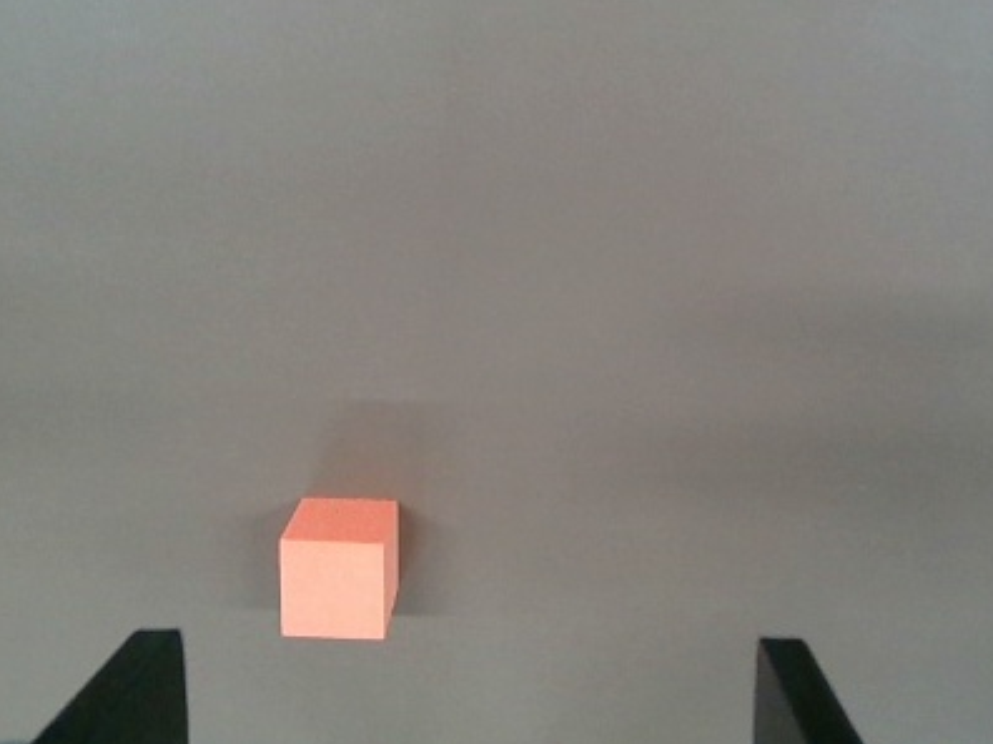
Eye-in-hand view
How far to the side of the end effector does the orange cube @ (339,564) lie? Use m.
My estimate is 0.10 metres to the left.
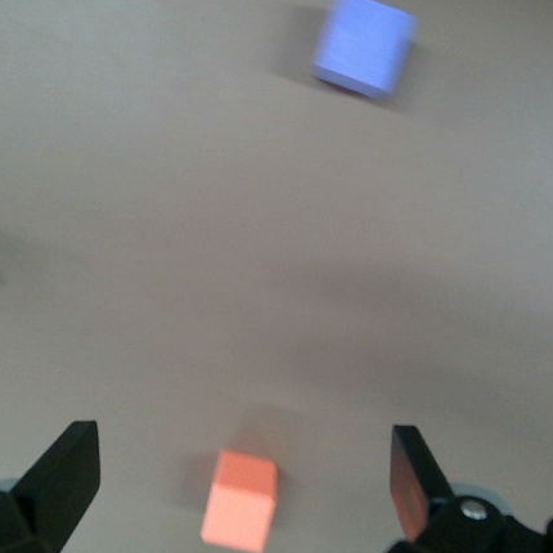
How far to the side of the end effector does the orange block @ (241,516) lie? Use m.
My estimate is 0.03 metres to the left.
